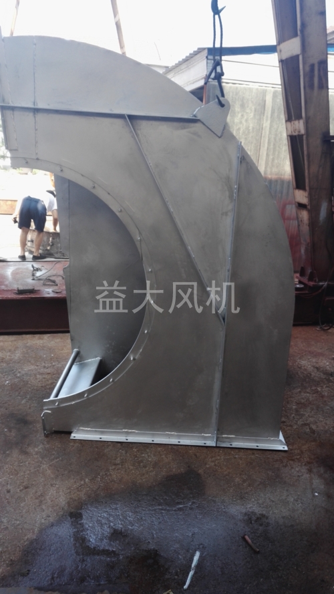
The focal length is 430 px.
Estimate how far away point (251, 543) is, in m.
1.825
